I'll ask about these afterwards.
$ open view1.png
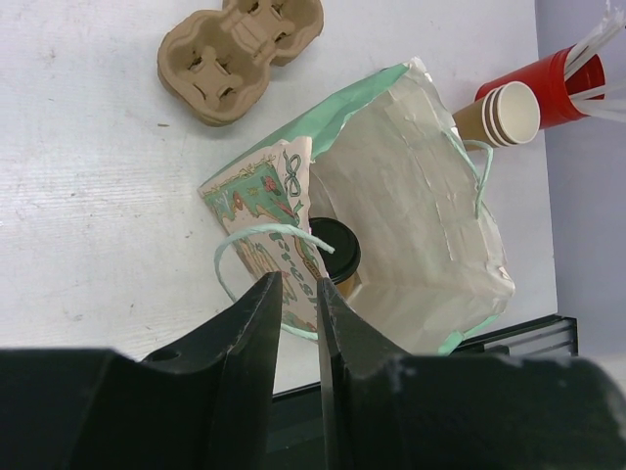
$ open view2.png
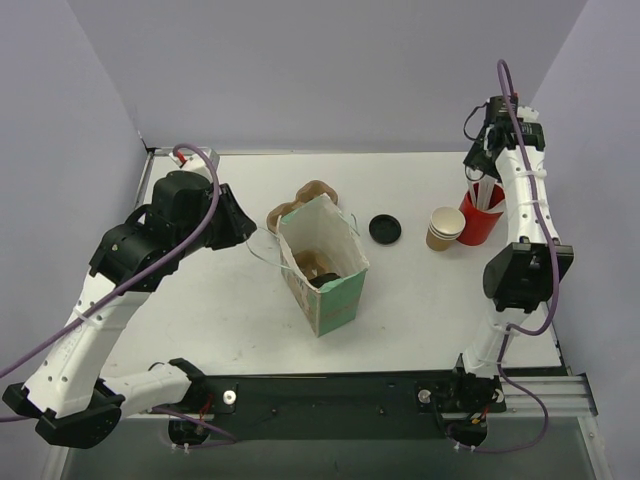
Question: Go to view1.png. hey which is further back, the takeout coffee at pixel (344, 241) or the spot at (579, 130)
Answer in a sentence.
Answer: That would be the spot at (579, 130).

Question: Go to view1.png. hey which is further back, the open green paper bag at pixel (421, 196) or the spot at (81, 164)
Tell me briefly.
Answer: The spot at (81, 164), I'd say.

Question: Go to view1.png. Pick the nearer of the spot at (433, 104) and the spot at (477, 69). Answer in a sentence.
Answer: Pretty sure it's the spot at (433, 104).

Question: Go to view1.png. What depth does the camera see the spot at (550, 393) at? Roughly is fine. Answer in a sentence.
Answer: I'd estimate 31 mm.

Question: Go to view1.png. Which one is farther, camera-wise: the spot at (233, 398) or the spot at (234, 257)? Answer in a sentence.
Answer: I think the spot at (234, 257).

